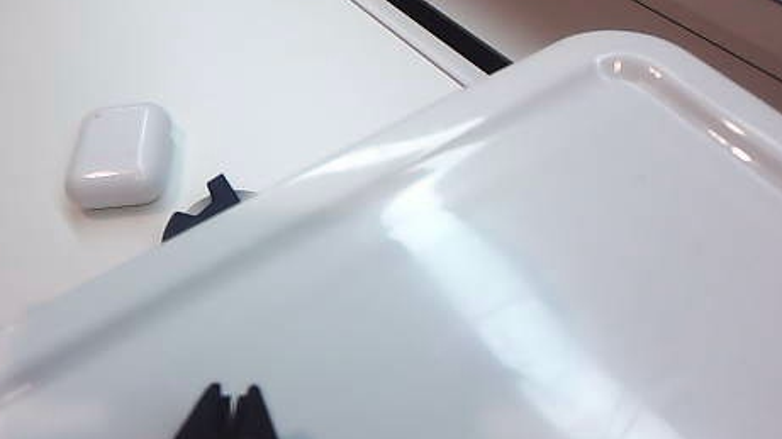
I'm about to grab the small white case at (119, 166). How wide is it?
Looks like 4.3cm.
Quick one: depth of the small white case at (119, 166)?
It's about 34.0cm away.
